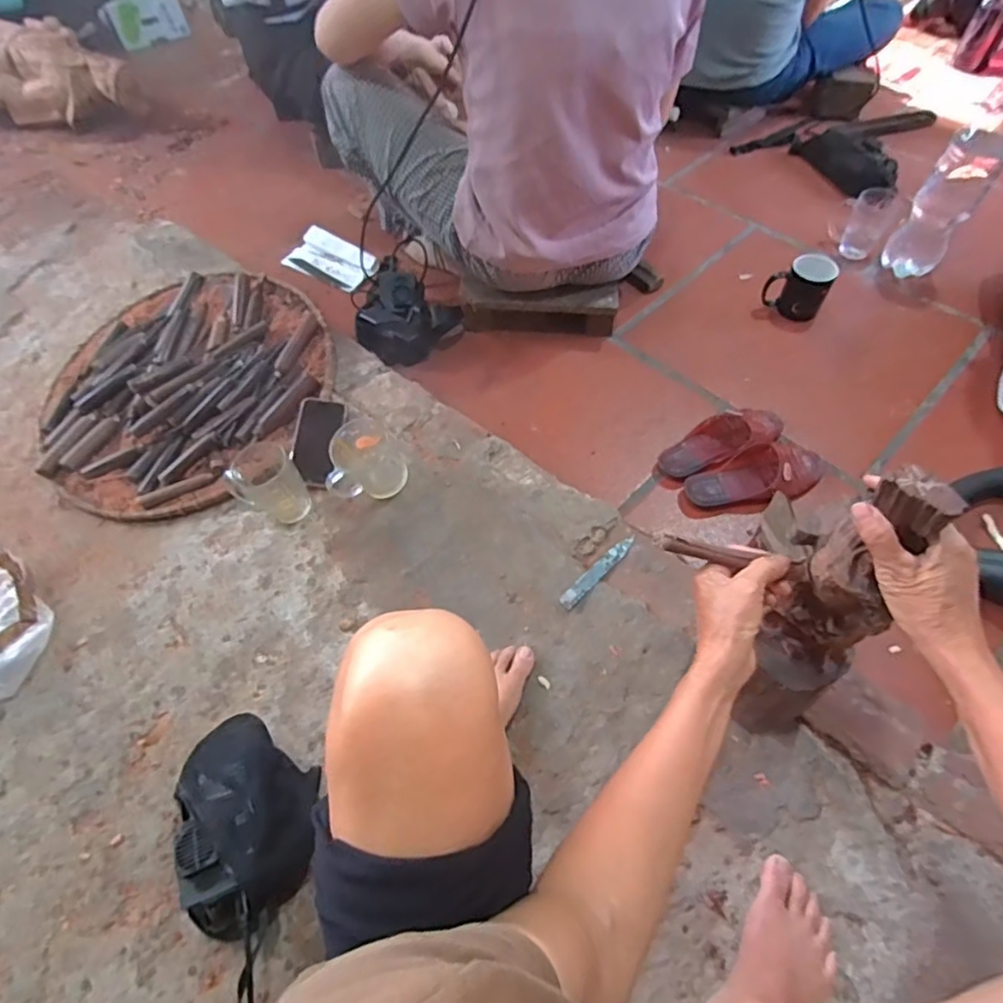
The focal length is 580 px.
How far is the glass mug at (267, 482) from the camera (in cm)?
87.3
